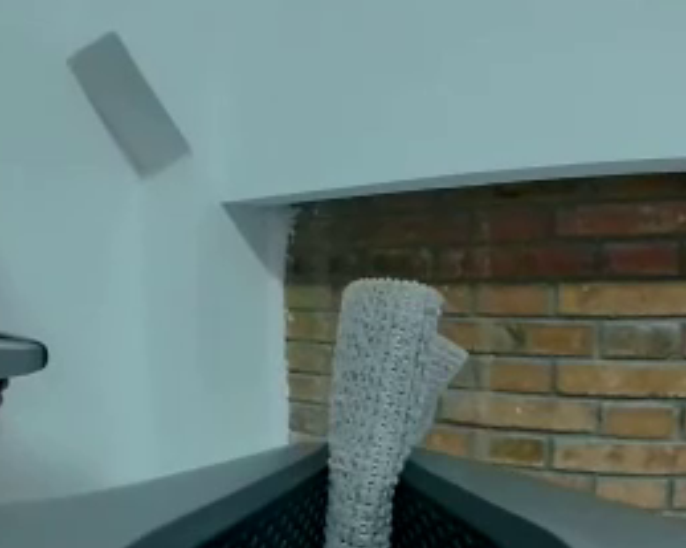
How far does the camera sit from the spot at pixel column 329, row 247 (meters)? That's 0.719m.
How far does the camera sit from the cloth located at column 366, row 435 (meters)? That's 0.093m.
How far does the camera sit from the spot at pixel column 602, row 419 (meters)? That's 0.499m.
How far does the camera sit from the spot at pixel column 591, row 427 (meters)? That's 0.506m.
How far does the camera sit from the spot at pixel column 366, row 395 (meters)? That's 0.095m.
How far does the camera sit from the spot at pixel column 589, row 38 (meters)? That's 0.375m.
